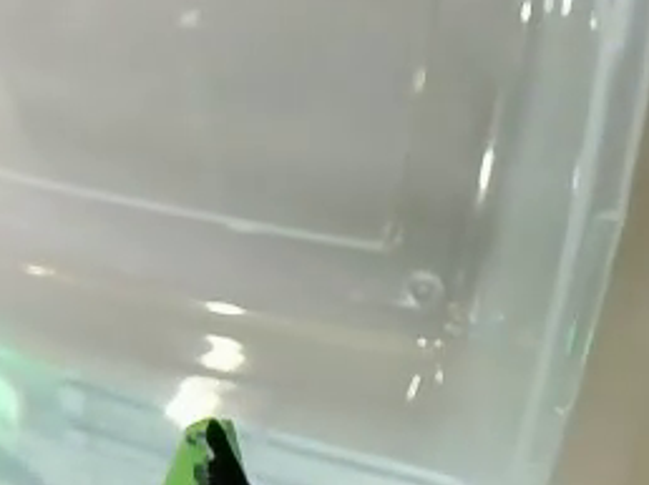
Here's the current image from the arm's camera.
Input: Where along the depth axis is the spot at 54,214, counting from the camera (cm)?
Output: ~27.3 centimetres
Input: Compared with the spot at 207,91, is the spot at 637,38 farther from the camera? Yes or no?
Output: no
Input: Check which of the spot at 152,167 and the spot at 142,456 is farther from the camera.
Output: the spot at 142,456
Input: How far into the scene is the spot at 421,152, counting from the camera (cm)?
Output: ~22.7 centimetres
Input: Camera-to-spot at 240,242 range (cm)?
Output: ~25.7 centimetres
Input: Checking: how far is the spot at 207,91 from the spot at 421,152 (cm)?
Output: ~5.9 centimetres
